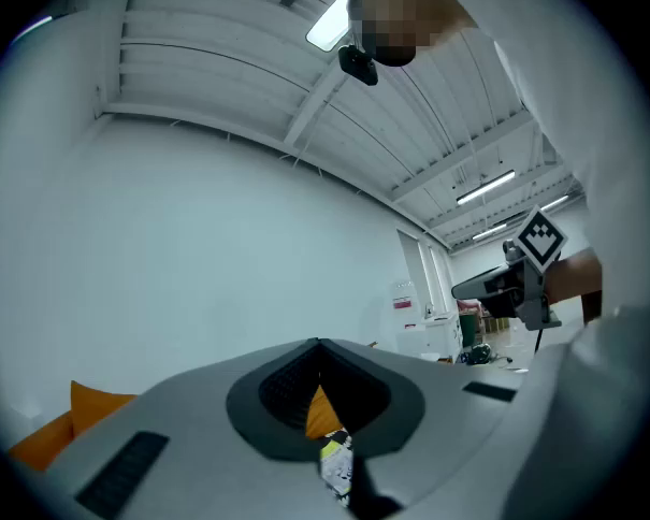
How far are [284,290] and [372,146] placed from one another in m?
2.10

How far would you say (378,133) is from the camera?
1675 mm

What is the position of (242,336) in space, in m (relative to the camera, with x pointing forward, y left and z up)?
(0.865, 0.499, -0.473)

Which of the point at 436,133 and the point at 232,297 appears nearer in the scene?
the point at 232,297

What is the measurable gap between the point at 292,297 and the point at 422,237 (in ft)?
13.94

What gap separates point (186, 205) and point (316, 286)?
46.22 inches

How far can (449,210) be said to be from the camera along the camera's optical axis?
3.55 metres

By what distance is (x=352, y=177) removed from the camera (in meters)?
2.09

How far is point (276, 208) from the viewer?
1.37 meters

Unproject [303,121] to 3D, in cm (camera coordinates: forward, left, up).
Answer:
(126.8, 19.1, 133.6)

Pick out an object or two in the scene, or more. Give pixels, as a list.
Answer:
- book [336, 464]

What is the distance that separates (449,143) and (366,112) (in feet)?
5.27

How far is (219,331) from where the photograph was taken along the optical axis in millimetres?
791

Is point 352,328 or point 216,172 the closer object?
point 216,172

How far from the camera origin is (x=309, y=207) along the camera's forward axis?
1646 mm

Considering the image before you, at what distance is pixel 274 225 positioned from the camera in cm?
129.8

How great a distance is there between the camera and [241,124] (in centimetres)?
113.7

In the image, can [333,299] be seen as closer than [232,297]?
No
